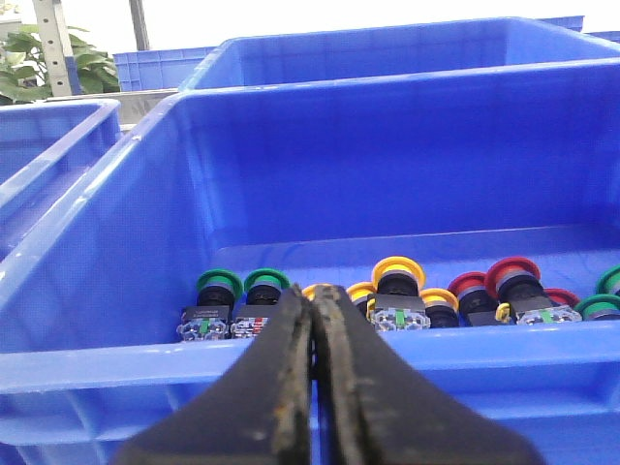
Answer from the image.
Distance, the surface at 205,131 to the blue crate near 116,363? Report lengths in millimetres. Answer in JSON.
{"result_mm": 305}

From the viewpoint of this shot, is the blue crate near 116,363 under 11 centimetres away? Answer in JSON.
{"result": false}

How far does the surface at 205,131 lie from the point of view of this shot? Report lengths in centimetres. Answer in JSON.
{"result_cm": 42.1}

